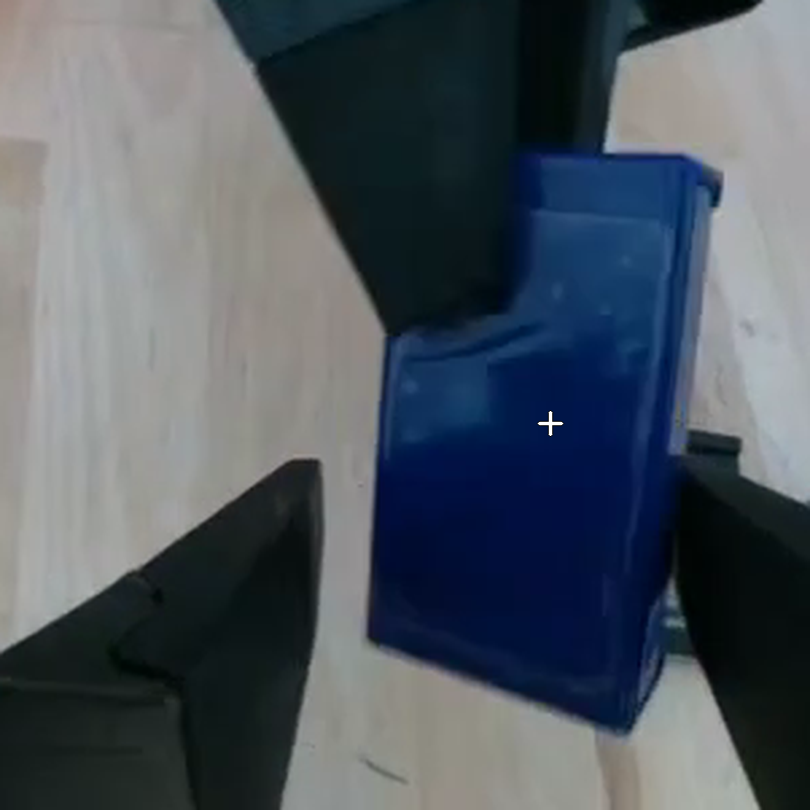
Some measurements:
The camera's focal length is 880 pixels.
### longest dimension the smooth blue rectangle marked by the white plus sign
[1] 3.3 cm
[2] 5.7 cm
[2] 5.7 cm

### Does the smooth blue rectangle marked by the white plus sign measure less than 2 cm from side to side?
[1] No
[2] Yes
[1] No

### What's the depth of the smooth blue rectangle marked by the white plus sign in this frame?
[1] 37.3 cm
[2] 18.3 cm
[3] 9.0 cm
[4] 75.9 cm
[3] 9.0 cm

